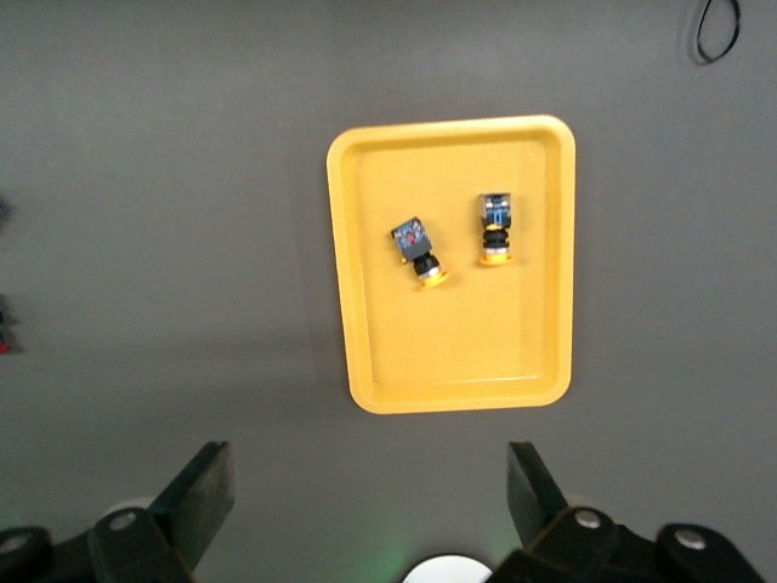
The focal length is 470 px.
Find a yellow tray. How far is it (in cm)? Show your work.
Position in the image: (485, 341)
Opposite edges: (449, 121), (466, 410)
Size in pixels = sqrt((466 - 449)^2 + (410 - 121)^2) = 289 px
Actual size ≈ 33.5 cm
Distance = focal length * actual size / size in pixels = 470 * 33.5 / 289 = 54.5 cm
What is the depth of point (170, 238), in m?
0.560
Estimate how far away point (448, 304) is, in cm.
56.6
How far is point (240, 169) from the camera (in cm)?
53.6
